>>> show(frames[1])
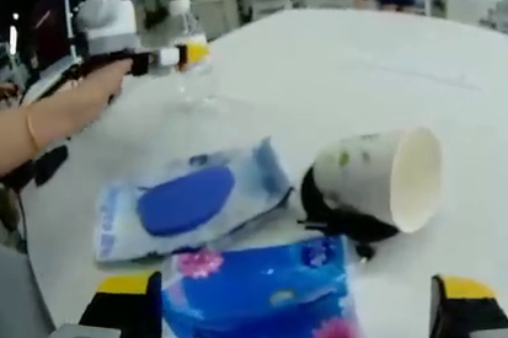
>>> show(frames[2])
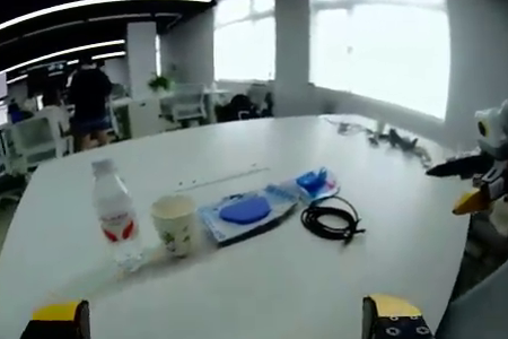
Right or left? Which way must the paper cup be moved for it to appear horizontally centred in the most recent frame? right
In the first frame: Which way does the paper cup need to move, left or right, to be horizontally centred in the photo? left
